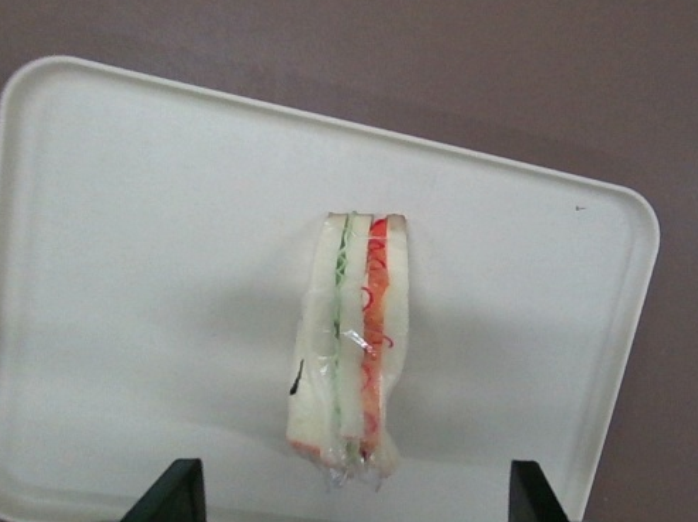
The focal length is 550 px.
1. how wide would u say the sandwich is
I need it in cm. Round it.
6 cm.
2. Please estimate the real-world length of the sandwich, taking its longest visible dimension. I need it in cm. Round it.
14 cm.
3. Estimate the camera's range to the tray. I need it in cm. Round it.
31 cm.
